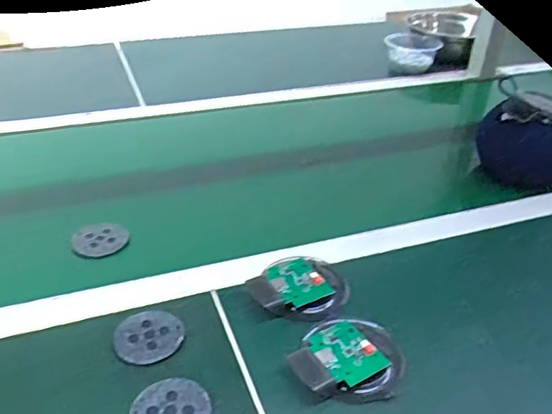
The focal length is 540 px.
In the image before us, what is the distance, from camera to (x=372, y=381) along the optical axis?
47.3 cm

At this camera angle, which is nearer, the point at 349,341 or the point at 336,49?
the point at 349,341

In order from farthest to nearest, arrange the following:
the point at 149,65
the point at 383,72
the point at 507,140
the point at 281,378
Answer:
the point at 149,65
the point at 383,72
the point at 507,140
the point at 281,378

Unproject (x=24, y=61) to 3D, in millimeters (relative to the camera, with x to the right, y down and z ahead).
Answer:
(-538, -311, 1147)

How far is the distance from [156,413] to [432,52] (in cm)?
81.6

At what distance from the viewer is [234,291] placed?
52.9cm

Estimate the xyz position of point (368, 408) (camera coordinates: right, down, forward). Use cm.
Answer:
(7.6, 16.6, 44.0)

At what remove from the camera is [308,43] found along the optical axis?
4.025 ft

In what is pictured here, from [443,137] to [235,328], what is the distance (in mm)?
617

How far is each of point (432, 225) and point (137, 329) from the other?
35.9 centimetres

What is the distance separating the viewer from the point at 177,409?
16.94 inches

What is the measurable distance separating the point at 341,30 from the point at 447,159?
0.423 meters

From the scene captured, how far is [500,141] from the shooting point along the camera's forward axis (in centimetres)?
73.4

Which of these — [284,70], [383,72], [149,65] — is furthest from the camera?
[149,65]

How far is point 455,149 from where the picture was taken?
35.98 inches

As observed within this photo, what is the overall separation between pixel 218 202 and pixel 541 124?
0.562m

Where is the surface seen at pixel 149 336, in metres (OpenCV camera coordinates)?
(-0.115, 0.118, 0.490)

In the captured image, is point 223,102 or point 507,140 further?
point 223,102

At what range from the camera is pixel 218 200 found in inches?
39.25

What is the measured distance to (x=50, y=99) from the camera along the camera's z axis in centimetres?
116.9

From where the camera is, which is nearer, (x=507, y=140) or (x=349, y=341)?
(x=349, y=341)

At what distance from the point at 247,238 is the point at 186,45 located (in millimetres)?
624

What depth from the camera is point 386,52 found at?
3.441 ft
